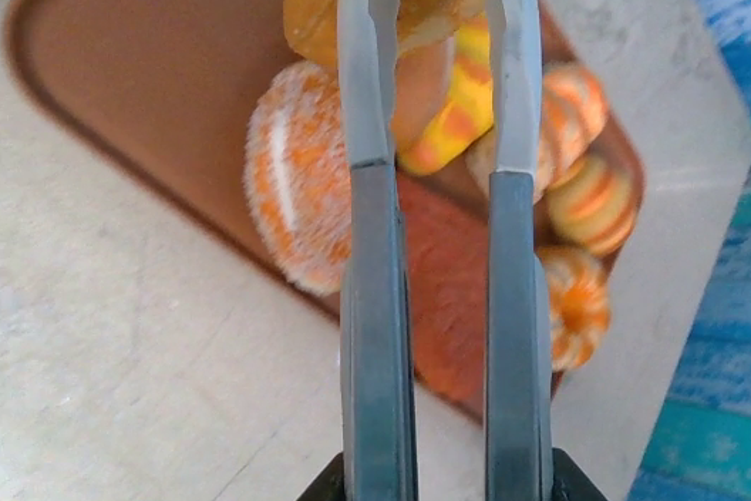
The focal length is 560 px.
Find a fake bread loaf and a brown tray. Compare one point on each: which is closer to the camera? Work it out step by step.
Fake bread loaf: at (576, 276), depth ≈ 37.5 cm
Brown tray: at (150, 53), depth ≈ 24.8 cm
Compare the depths: 24.8 < 37.5
Answer: brown tray
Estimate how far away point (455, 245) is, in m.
0.314
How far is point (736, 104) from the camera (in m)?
0.606
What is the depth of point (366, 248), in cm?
8.6
